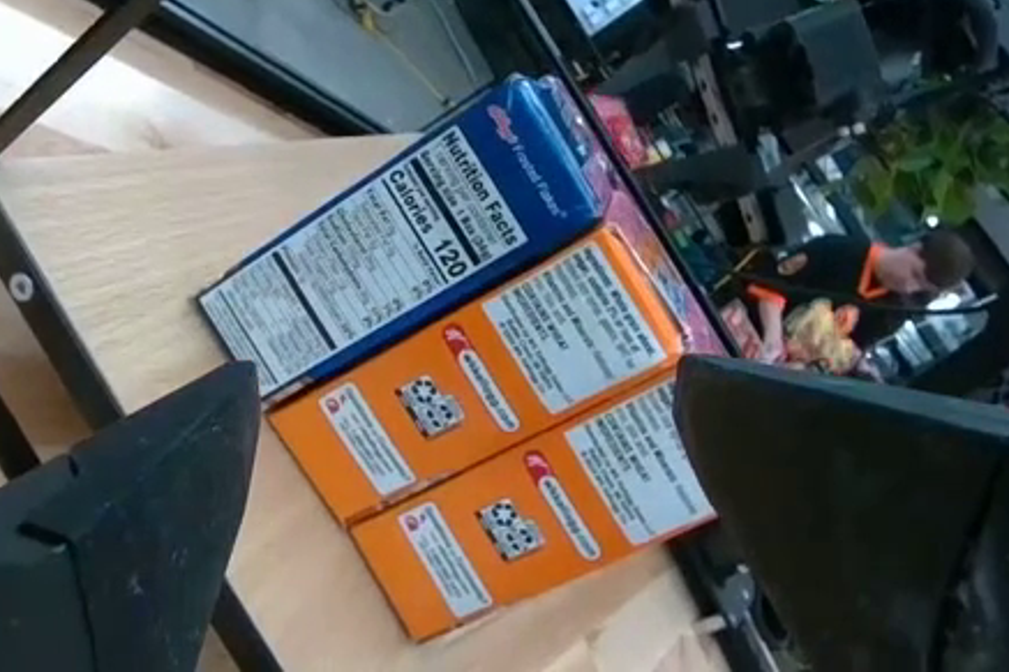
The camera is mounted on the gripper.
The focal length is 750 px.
### In the photo, is the light plywood shelf board @ column 137, row 222 further right or further left than the blue cereal box @ column 486, row 197?
Left.

### In the picture, would the orange box @ column 566, row 336 be moved right or left to get to the light plywood shelf board @ column 137, row 222?
Left.

### To get the orange box @ column 566, row 336 to the blue cereal box @ column 486, row 197, which way does it have to go in the frame: down or up?
Up.

### Is a gripper opening of 9.7 cm too small to fit around the orange box @ column 566, row 336? Return a boolean.
False

